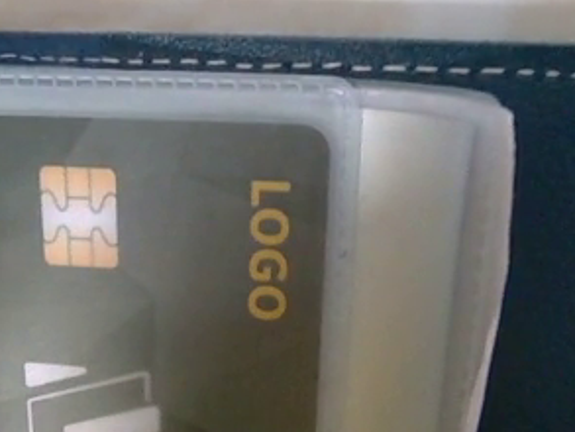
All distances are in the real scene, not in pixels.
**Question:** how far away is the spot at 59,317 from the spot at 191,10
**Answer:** approx 3.7 centimeters

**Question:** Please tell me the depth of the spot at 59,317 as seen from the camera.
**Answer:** 8.4 centimeters from the camera.

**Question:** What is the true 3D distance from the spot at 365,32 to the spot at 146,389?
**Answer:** Roughly 4.5 centimeters.

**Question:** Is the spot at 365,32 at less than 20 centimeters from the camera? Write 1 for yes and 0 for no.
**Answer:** 1

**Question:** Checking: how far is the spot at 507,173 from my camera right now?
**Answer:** The spot at 507,173 sits about 7.1 centimeters away.

